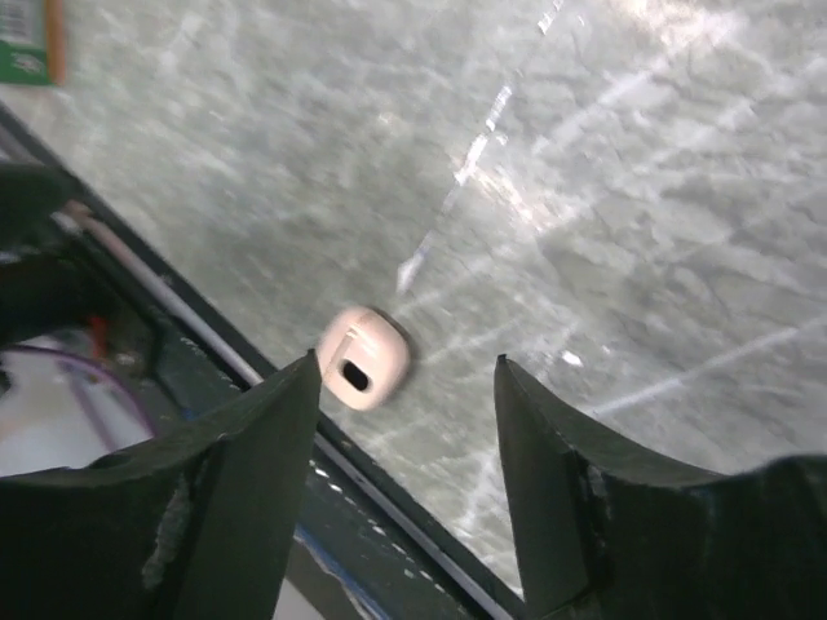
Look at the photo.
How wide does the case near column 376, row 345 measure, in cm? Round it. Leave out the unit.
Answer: 5
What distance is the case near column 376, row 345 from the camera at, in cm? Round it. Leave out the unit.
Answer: 25
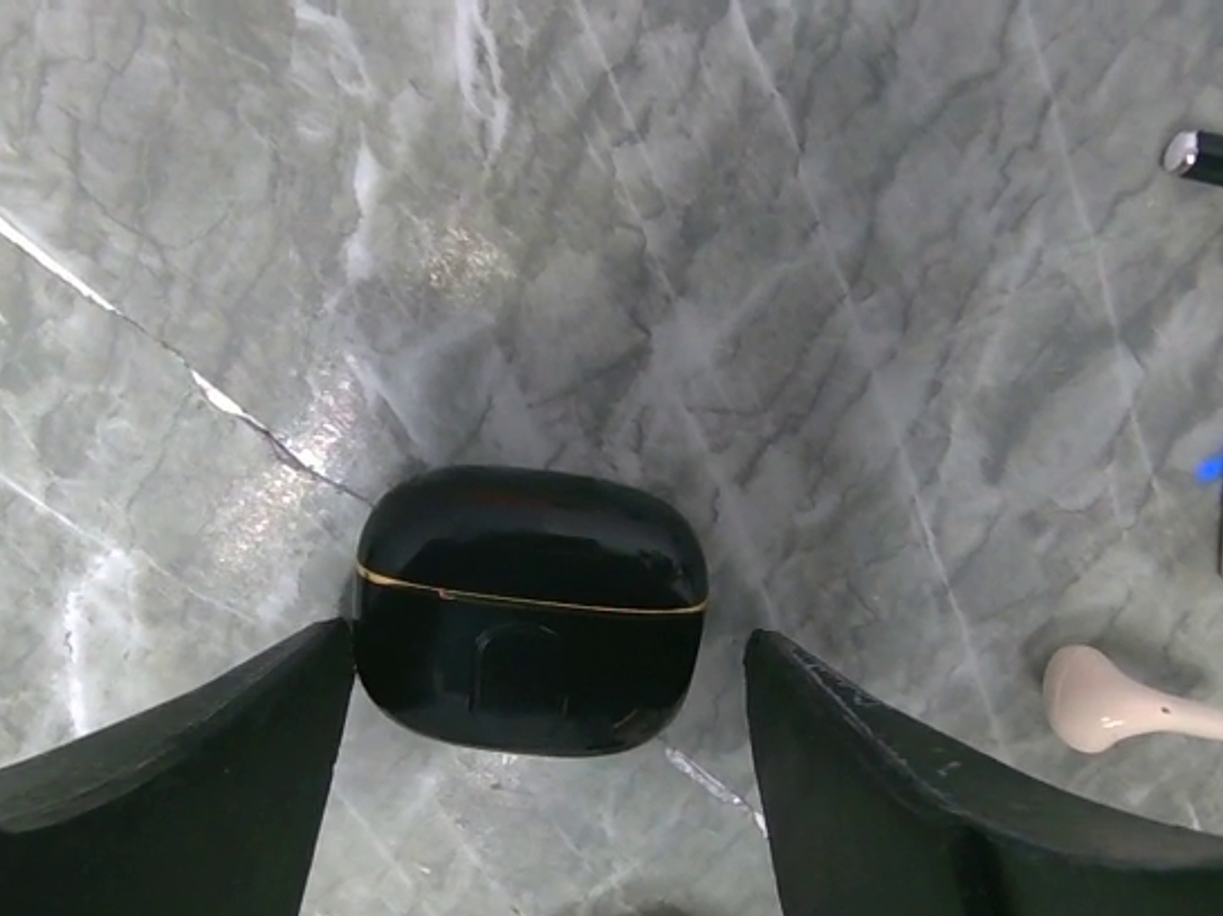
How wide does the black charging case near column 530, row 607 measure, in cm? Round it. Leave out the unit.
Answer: 5
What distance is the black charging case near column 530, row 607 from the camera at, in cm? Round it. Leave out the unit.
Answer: 12
